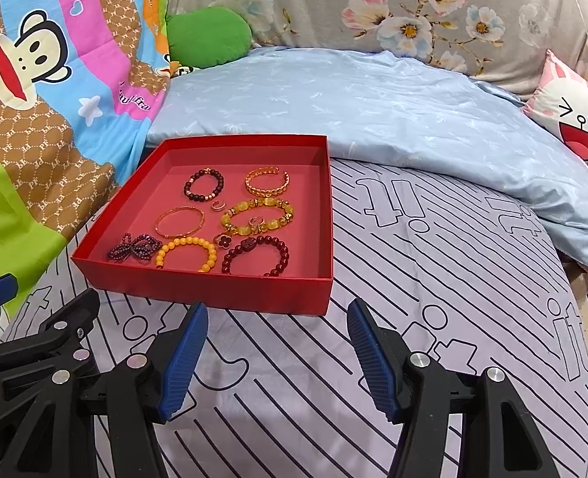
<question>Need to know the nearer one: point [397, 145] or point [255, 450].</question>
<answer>It looks like point [255, 450] is nearer.</answer>
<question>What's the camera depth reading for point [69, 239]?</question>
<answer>I'd say 29.9 cm.</answer>
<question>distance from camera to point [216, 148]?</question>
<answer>Approximately 38.1 cm.</answer>
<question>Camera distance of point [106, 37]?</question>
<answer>Depth: 38.8 cm.</answer>
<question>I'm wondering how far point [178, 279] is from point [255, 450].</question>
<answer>Just about 14.2 cm.</answer>
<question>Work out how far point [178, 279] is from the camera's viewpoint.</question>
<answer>The depth is 20.3 cm.</answer>
